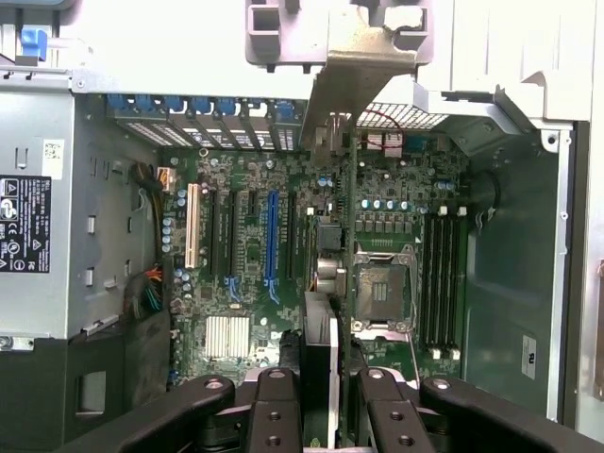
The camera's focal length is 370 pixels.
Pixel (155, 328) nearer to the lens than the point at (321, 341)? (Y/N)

N

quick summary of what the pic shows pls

A top-down view into an open computer case with a green motherboard, expansion and memory slots, and a black gripper reaching in from the bottom edge.

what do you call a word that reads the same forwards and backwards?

It's called a palindrome.

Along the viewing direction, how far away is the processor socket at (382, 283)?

I'd say 0.389 metres.

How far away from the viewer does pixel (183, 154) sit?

Roughly 0.390 metres.

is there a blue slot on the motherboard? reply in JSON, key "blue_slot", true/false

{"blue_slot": true}

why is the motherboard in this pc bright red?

It isn't red, the motherboard is green.

